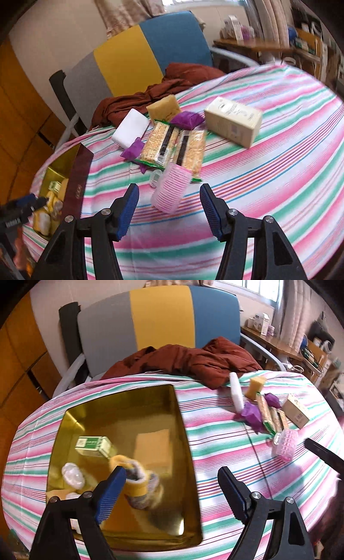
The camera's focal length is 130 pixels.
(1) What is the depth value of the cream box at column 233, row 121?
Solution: The cream box at column 233, row 121 is at a depth of 0.183 metres.
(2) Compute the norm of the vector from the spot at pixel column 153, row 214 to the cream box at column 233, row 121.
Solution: A string stretched from the spot at pixel column 153, row 214 to the cream box at column 233, row 121 would measure 0.187 metres.
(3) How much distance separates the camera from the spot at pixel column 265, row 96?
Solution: Relative to the camera, the spot at pixel column 265, row 96 sits at a depth of 0.250 metres.
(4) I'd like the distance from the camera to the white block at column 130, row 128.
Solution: The scene depth at the white block at column 130, row 128 is 0.277 metres.
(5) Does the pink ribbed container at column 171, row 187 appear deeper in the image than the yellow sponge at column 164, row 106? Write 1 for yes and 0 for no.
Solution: 0
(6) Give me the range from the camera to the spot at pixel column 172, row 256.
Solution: Measured from the camera, the spot at pixel column 172, row 256 is 0.133 metres away.
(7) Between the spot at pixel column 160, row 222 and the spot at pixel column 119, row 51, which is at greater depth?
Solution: Of the spot at pixel column 160, row 222 and the spot at pixel column 119, row 51, the more distant from the viewpoint is the spot at pixel column 119, row 51.
